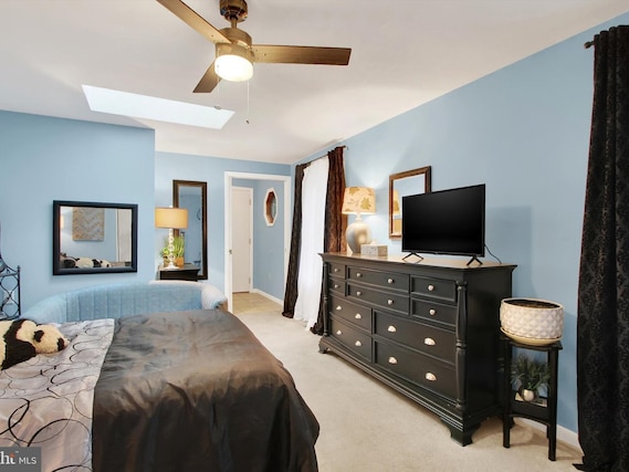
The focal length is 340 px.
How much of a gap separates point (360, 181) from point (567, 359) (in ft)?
8.49

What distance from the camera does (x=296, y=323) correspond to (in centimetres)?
491

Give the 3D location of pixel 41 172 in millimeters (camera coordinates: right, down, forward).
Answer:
(-2700, -624, 3378)

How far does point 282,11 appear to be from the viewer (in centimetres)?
178

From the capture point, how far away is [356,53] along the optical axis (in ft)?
7.28

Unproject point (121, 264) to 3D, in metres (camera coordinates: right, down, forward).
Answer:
(-2.13, 0.32, 3.75)

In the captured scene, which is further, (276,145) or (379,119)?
(276,145)

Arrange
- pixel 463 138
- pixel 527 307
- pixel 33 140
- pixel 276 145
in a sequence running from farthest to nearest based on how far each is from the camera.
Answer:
pixel 276 145, pixel 33 140, pixel 463 138, pixel 527 307

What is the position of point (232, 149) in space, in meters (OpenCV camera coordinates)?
(-1.15, -1.21, 4.78)

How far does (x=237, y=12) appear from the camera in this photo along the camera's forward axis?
1.68 metres

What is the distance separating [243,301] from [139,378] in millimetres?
5045

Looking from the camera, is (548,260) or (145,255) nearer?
(548,260)

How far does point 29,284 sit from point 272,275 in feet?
12.2

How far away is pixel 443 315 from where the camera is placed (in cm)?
229

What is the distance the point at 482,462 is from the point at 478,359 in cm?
58

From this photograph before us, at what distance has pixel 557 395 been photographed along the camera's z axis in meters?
2.11

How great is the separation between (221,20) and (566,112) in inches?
84.0

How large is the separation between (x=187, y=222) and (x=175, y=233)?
455mm

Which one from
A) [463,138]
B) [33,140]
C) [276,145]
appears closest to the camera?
[463,138]

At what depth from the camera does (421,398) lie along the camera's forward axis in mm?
2407

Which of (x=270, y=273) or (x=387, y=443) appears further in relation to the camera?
(x=270, y=273)

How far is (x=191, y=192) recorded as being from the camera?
5089 mm

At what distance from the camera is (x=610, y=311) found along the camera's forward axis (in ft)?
6.01
